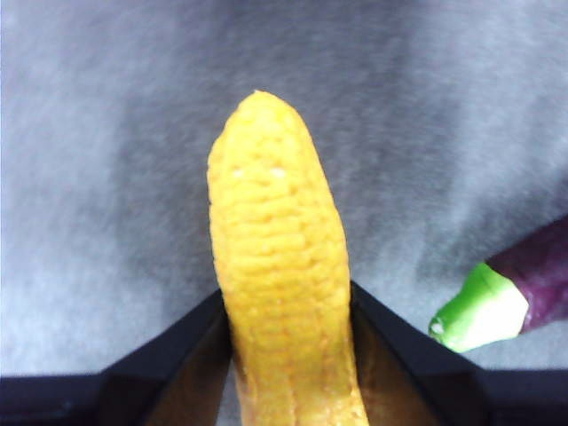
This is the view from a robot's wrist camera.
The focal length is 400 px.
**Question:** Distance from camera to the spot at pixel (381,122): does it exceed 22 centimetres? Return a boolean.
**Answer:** false

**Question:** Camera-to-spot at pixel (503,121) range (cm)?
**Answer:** 15.1 centimetres

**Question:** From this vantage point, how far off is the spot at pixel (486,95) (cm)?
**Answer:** 14.8 centimetres

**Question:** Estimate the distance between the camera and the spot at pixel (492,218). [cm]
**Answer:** 15.7 centimetres

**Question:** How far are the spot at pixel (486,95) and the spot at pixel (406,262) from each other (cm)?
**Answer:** 6.8 centimetres

